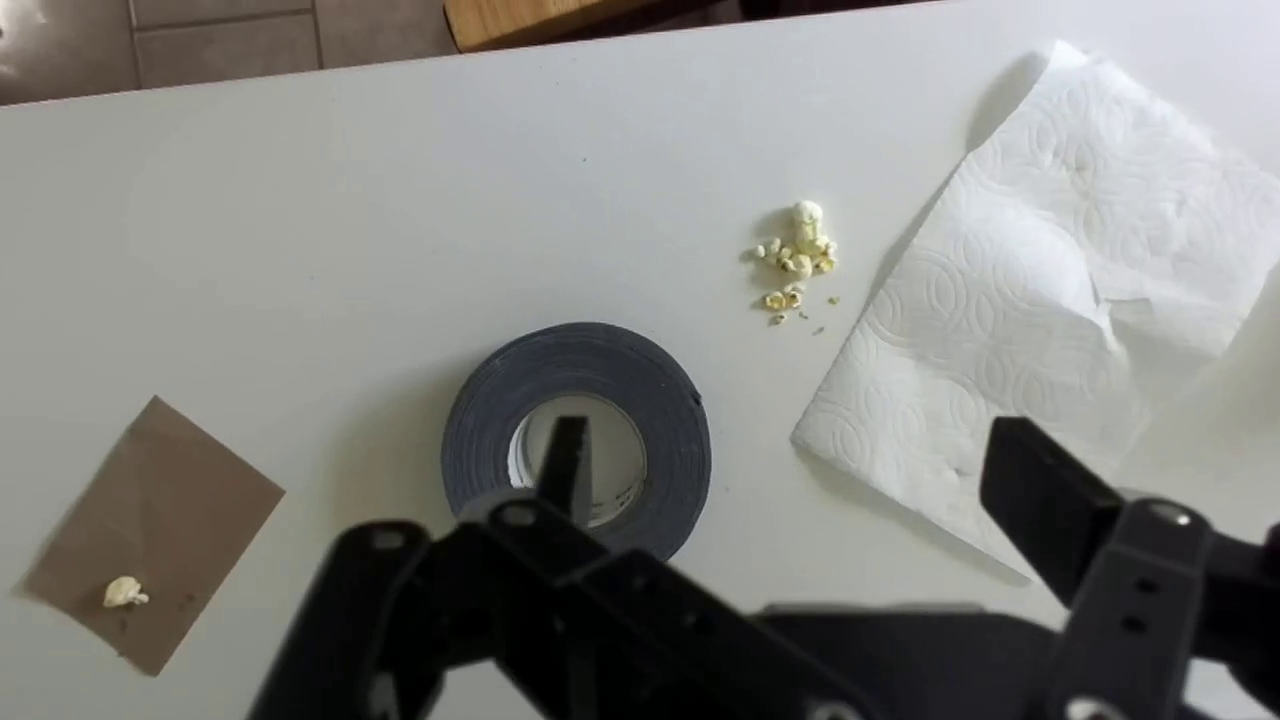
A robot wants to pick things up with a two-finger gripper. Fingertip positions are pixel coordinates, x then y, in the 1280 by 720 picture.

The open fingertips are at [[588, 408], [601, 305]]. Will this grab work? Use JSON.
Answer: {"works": true}

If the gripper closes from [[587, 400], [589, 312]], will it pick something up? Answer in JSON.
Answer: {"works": true}

